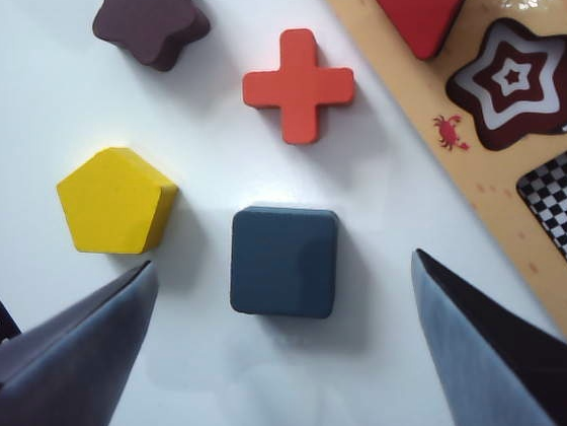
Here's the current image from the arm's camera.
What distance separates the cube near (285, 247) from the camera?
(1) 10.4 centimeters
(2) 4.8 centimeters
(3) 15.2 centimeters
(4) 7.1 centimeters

(3) 15.2 centimeters

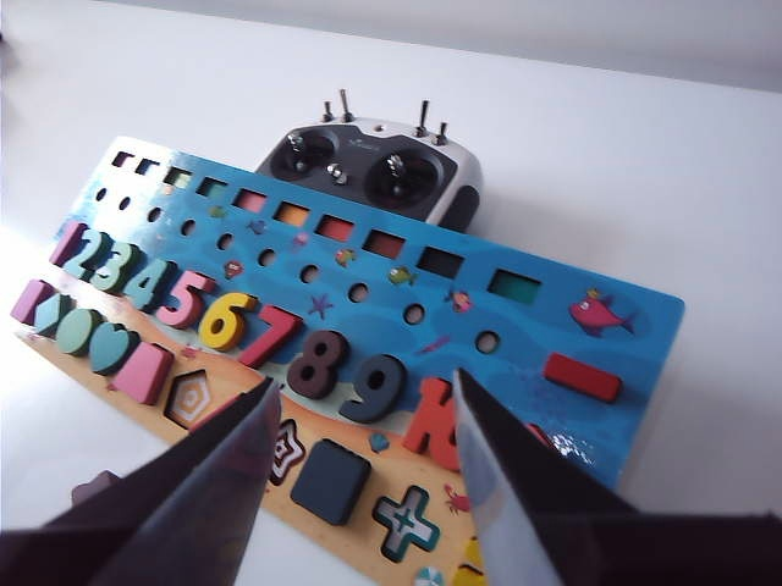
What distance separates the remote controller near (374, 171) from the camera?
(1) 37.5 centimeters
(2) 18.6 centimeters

(1) 37.5 centimeters

